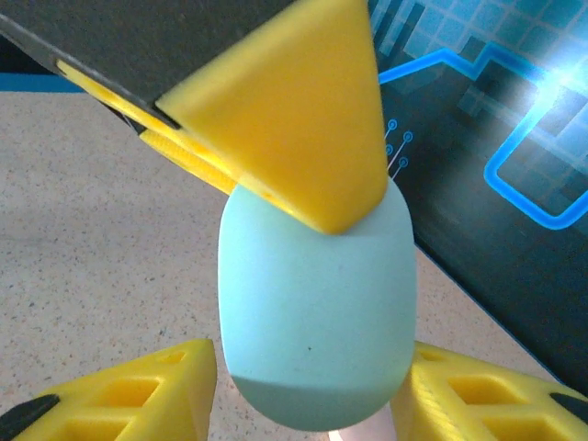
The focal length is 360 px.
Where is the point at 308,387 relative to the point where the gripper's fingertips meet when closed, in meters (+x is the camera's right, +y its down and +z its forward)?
(0.001, -0.001, -0.019)

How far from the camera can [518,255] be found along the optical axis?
1.684 feet

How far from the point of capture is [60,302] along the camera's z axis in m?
0.329

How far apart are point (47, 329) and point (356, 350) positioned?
0.334 meters

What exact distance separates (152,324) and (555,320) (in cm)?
52.3

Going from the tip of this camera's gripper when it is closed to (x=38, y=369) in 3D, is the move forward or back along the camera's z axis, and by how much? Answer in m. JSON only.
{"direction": "forward", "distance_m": 0.191}

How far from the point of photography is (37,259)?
35.2 centimetres

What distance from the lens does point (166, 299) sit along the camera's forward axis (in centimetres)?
37.0

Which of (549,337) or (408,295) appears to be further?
(549,337)

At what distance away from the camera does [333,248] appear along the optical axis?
0.077 metres

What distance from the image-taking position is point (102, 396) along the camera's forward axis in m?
0.066

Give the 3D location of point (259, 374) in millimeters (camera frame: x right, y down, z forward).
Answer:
(-7, 31, 74)

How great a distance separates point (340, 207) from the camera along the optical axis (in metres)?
0.068

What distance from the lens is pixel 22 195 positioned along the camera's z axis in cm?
40.0

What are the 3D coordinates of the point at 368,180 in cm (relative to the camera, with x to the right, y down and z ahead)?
(1.4, -0.8, 6.7)

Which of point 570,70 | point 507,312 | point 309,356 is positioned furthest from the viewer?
point 507,312

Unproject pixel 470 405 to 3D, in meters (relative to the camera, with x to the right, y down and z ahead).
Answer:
(0.029, 0.030, 0.060)

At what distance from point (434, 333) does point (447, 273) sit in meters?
0.165

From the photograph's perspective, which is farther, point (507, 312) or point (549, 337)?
point (507, 312)

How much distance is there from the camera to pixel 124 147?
0.524 m

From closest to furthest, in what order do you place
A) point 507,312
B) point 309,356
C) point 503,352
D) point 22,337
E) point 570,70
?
1. point 309,356
2. point 22,337
3. point 570,70
4. point 503,352
5. point 507,312

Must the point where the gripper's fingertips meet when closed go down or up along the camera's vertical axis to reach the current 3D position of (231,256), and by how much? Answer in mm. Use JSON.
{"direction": "up", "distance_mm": 28}

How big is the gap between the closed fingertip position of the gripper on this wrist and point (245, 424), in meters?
0.260

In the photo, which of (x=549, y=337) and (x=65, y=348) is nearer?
(x=65, y=348)

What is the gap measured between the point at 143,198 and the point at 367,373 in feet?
1.463

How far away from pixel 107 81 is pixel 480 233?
0.590 metres
